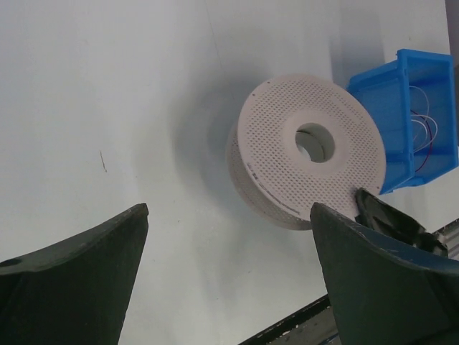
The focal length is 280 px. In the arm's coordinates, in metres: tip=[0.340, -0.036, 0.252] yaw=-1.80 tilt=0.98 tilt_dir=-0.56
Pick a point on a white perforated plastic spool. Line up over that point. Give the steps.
White perforated plastic spool: pixel (272, 151)
Where the gripper would land: (148, 192)
Offset right in the picture ≈ 0.121 m
Offset up in the picture ≈ 0.048 m
Picture right, in the arm's axes = (cos(yaw), sin(yaw)) = (cos(-1.80), sin(-1.80)) = (-0.227, -0.974)
Picture up, in the arm's axes = (-sin(yaw), cos(yaw)) = (0.974, -0.227)
Move = offset right × picture right + offset up × picture up = 0.121 × (-0.227, -0.974) + 0.048 × (0.974, -0.227) = (0.019, -0.129) m
Goal = tip + move = (0.340, -0.036) + (0.019, -0.129) = (0.359, -0.165) m
Distance to move = √(0.019² + (-0.129)²) = 0.130 m
Already lined up (within 0.02 m)? 0.130 ≥ 0.02, so no
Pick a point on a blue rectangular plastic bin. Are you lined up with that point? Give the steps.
Blue rectangular plastic bin: pixel (401, 122)
Where the gripper would land: (148, 192)
Offset right in the picture ≈ 0.386 m
Offset up in the picture ≈ 0.107 m
Picture right, in the arm's axes = (cos(yaw), sin(yaw)) = (cos(-1.80), sin(-1.80)) = (-0.227, -0.974)
Picture up, in the arm's axes = (-sin(yaw), cos(yaw)) = (0.974, -0.227)
Move = offset right × picture right + offset up × picture up = 0.386 × (-0.227, -0.974) + 0.107 × (0.974, -0.227) = (0.017, -0.400) m
Goal = tip + move = (0.340, -0.036) + (0.017, -0.400) = (0.357, -0.436) m
Distance to move = √(0.017² + (-0.400)²) = 0.400 m
Lined up (within 0.02 m)? 0.400 ≥ 0.02, so no
